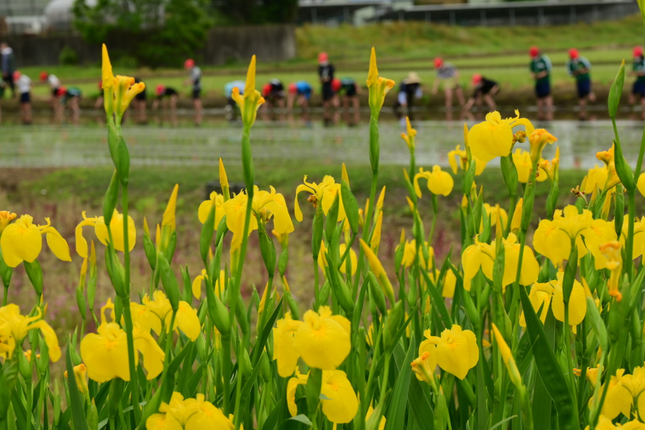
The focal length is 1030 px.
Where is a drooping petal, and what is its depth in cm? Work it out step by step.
Pixel: (322, 341)
Opposite edges: (304, 314), (339, 365)
Size in pixels = sqrt((339 - 304)^2 + (365 - 314)^2) = 62 px
Real size: about 6.1 cm
Distance from the camera = focal length * real size / size in pixels = 1030 * 6.1 / 62 = 101.3 cm
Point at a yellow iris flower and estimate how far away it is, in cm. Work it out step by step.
Pixel: (115, 351)
Opposite edges: (80, 346), (164, 357)
Size in pixels = sqrt((164 - 80)^2 + (357 - 346)^2) = 85 px
Real size: about 9.1 cm
Distance from the camera = focal length * real size / size in pixels = 1030 * 9.1 / 85 = 110.3 cm
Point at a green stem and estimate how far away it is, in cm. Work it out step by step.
Pixel: (127, 303)
Opposite edges: (123, 184), (136, 424)
Size in pixels = sqrt((136 - 123)^2 + (424 - 184)^2) = 240 px
Real size: about 25.4 cm
Distance from the camera = focal length * real size / size in pixels = 1030 * 25.4 / 240 = 109.0 cm
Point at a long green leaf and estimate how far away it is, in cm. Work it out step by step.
Pixel: (265, 333)
Opposite edges: (252, 366), (283, 295)
Size in pixels = sqrt((283 - 252)^2 + (366 - 295)^2) = 77 px
Real size: about 9.1 cm
Distance from the camera = focal length * real size / size in pixels = 1030 * 9.1 / 77 = 121.7 cm
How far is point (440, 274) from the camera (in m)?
1.82
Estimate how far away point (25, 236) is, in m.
1.33
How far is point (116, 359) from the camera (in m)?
1.10
